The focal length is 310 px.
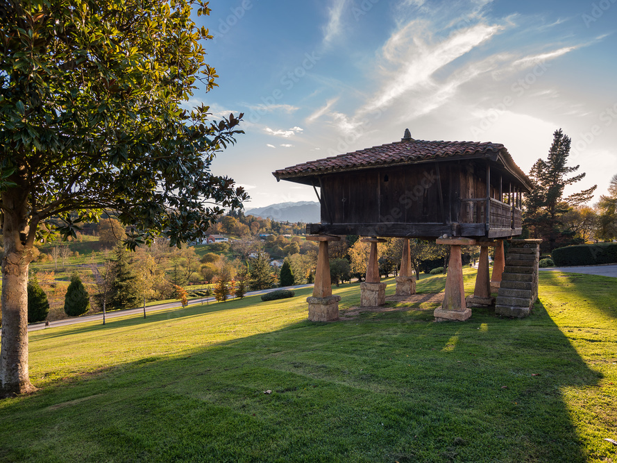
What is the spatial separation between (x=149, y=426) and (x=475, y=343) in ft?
22.0

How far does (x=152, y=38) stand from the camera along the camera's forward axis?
6.09 metres

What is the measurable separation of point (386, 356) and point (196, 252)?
7169cm

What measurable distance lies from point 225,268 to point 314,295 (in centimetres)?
3346

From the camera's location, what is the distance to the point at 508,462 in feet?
10.1

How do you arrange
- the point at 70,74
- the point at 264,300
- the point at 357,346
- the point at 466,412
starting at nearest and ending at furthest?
1. the point at 466,412
2. the point at 70,74
3. the point at 357,346
4. the point at 264,300

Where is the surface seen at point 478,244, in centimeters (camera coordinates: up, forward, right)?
(-52, 1184, 669)

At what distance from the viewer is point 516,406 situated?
416 centimetres

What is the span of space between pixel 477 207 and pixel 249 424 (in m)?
9.50

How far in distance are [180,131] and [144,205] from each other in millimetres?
1436

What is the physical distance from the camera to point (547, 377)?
5021 millimetres

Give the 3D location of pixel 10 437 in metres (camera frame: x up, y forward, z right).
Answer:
(-2.72, 4.23, -3.92)

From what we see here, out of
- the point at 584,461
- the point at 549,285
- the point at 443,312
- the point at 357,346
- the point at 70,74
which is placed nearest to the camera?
the point at 584,461

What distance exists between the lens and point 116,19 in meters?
5.64

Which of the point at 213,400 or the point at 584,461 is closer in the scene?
the point at 584,461

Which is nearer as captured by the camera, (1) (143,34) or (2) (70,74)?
(2) (70,74)

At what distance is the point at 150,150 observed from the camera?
4.94 meters

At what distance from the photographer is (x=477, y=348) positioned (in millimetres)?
6758

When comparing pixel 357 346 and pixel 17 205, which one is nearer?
pixel 17 205

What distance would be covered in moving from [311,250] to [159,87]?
48.9 metres

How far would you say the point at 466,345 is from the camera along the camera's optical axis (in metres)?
7.05

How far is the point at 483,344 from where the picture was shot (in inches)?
275

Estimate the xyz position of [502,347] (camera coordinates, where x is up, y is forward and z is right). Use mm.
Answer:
(-2582, 6694, 4336)
